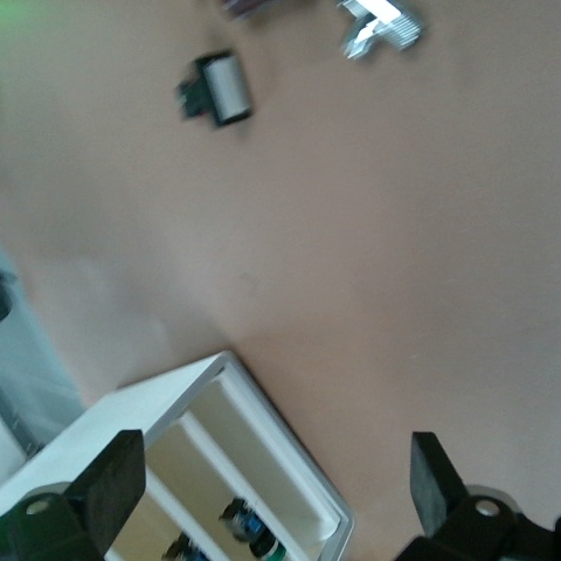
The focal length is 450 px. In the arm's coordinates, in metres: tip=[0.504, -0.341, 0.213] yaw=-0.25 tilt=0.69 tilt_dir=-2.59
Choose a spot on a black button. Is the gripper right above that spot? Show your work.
Black button: pixel (216, 91)
Going straight down, the gripper lands at: (440, 227)
Offset right in the picture ~ -0.165 m
Offset up in the picture ~ 0.086 m
Picture right, in the arm's axes = (cos(yaw), sin(yaw)) = (cos(-0.25), sin(-0.25)) = (0.969, -0.247)
Picture up, in the arm's axes = (-sin(yaw), cos(yaw)) = (0.247, 0.969)
Move = offset right * picture right + offset up * picture up = -0.165 * (0.969, -0.247) + 0.086 * (0.247, 0.969) = (-0.139, 0.124) m
Goal = tip + move = (0.504, -0.341) + (-0.139, 0.124) = (0.365, -0.217) m
Distance to move = sqrt((-0.139)**2 + 0.124**2) = 0.186 m
Lined up (within 0.02 m)? 0.186 >= 0.02, so no
